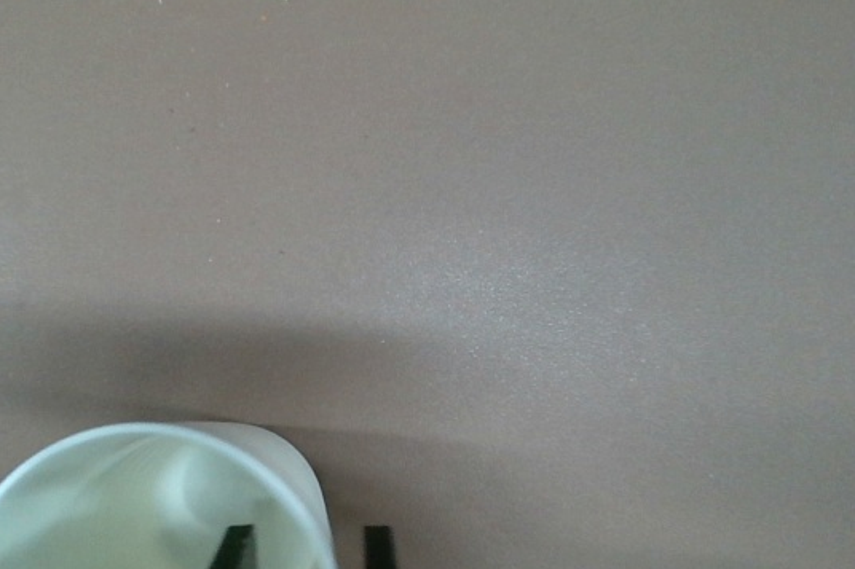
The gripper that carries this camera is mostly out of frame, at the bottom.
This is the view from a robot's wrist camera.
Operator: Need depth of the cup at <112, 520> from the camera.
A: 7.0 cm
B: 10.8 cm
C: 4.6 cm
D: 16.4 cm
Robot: D
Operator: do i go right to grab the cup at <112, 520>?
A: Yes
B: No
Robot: B
